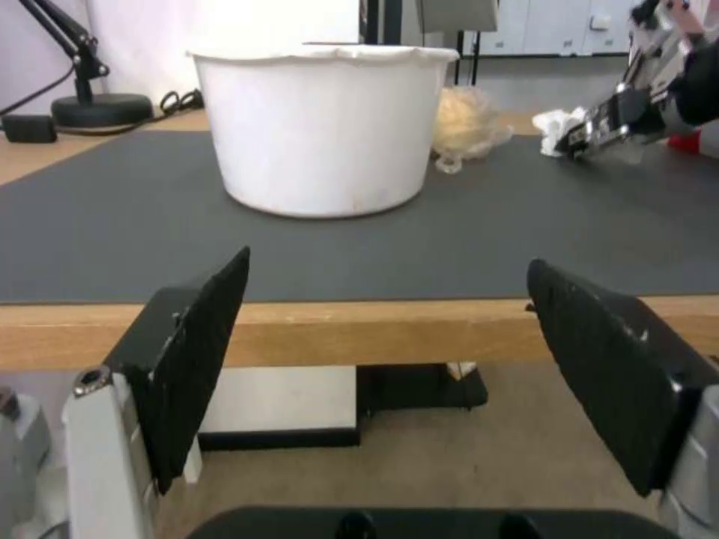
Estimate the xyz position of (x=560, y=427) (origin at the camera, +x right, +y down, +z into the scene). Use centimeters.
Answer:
(66.8, 38.9, 119.5)

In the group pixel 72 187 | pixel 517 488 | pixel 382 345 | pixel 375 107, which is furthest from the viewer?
pixel 517 488

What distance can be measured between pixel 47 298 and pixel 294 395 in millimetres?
920

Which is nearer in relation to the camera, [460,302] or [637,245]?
[460,302]

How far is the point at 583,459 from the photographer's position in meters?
1.11

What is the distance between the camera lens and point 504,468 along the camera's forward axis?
108.0 cm

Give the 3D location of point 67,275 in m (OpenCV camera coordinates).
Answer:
(-0.180, 0.002, 0.221)

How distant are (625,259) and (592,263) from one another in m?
0.03

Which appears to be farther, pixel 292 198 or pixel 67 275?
pixel 292 198

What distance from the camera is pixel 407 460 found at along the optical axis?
1092 millimetres

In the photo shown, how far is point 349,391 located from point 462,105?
793mm

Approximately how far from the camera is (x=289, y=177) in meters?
0.27

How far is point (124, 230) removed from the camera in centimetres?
27.3

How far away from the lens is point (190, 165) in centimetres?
40.4

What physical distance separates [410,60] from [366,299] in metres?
0.13

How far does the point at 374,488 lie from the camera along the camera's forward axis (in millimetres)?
1022

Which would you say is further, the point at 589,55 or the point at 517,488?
the point at 589,55

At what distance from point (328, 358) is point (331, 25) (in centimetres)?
68.4

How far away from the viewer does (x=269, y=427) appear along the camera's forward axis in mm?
1119

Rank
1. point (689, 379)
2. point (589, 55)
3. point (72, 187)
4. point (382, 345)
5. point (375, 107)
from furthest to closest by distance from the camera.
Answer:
point (589, 55) > point (72, 187) > point (375, 107) > point (382, 345) > point (689, 379)

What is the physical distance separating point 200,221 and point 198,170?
123 millimetres

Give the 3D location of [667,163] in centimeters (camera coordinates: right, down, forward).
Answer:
(38.7, -10.1, 45.0)

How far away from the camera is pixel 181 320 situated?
8.9 cm
